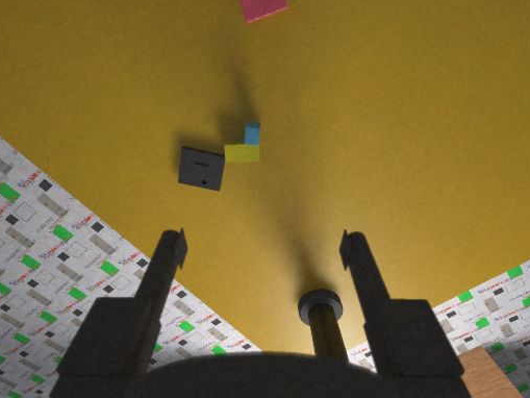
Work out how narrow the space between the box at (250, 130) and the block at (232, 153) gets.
0.6 cm
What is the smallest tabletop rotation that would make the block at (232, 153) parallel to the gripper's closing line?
1°
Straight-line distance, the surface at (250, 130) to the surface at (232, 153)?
5.9 cm
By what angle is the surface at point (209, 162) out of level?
4°
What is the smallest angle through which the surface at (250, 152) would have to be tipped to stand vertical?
90°
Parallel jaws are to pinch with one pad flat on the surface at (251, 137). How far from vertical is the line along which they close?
0°
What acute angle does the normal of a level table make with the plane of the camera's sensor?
65°
